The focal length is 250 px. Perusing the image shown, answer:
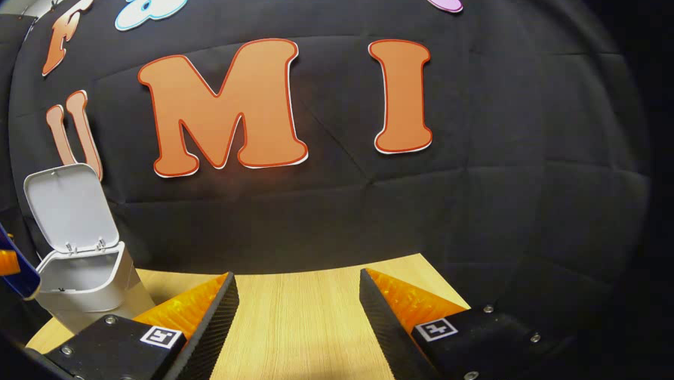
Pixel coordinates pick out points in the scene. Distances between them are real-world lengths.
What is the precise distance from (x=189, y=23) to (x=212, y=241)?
2.083 ft

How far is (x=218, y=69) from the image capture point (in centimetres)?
40.6

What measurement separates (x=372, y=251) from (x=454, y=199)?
0.986 ft

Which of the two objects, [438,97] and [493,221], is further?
[493,221]

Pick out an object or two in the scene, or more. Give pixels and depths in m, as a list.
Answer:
- tabletop (295, 347): 0.429 m

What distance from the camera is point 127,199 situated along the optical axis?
47.7 cm

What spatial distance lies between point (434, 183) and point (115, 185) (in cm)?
87.8

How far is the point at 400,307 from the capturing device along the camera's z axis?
0.101 m

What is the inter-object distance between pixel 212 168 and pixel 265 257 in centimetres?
31.5

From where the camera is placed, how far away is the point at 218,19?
356 millimetres

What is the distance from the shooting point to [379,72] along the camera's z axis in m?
0.481

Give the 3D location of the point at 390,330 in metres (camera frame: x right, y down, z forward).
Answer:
(0.027, 0.069, 0.089)

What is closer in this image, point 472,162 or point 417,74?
point 417,74

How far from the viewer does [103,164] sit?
423 mm

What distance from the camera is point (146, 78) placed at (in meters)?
0.368

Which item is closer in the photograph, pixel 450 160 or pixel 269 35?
pixel 269 35

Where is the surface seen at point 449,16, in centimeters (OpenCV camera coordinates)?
(34.7, -51.3, 44.9)

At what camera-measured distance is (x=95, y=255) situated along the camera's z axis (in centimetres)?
30.3
